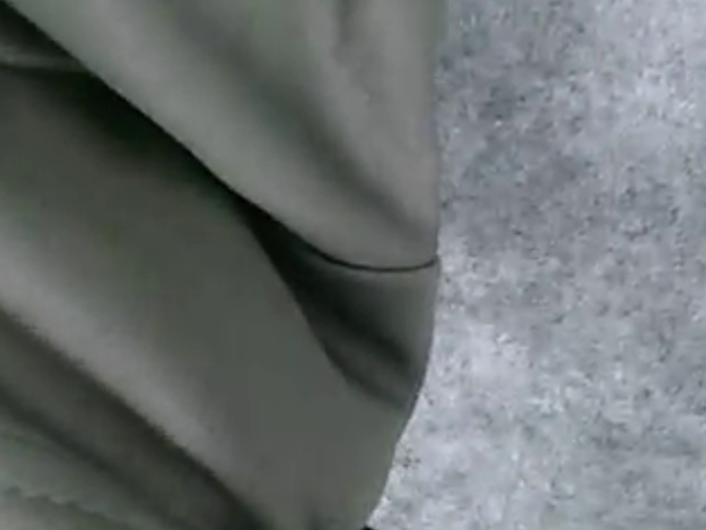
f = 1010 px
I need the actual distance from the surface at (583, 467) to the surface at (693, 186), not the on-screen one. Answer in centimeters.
6.3
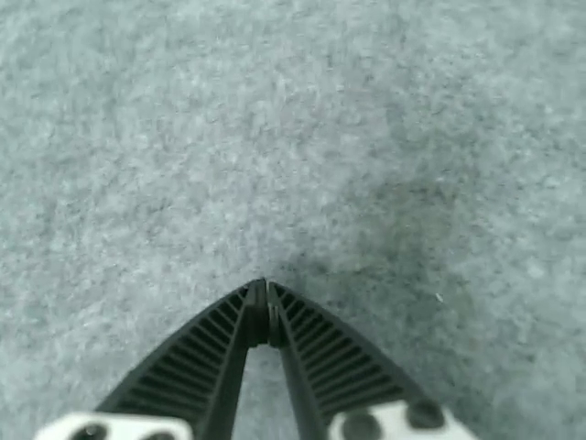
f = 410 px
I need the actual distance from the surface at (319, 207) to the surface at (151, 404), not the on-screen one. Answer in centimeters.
10.3
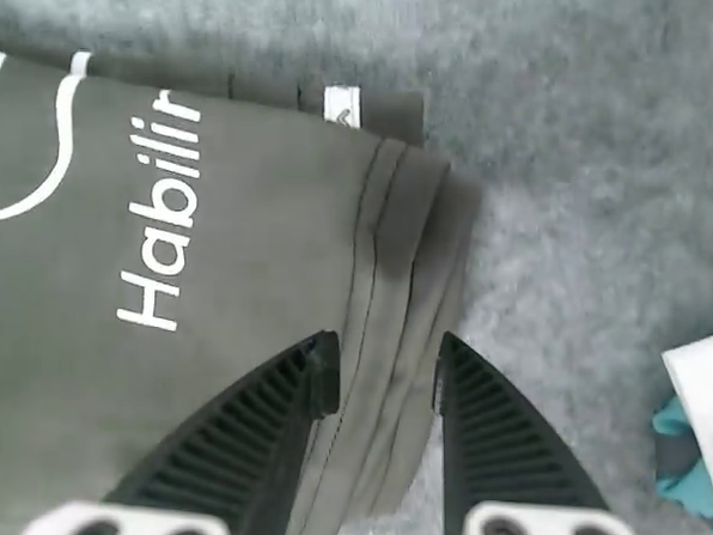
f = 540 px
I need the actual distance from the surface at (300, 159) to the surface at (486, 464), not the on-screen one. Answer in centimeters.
10.5
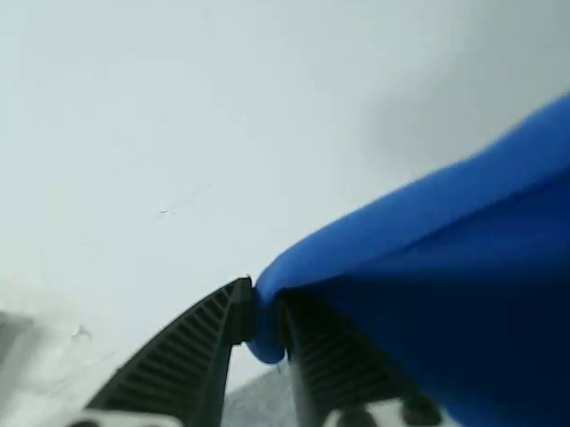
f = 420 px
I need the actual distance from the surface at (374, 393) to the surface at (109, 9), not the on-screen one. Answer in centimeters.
19.7
